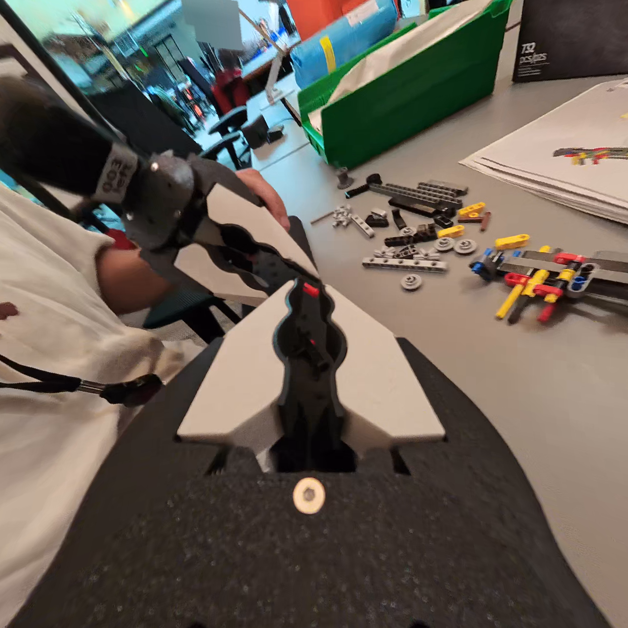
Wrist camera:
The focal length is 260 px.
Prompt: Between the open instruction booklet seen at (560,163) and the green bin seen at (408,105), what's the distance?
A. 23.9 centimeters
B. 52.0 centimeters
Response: A

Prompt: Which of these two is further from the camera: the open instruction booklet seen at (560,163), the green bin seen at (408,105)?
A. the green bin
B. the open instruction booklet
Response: A

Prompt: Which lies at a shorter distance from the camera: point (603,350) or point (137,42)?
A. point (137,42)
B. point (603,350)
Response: B

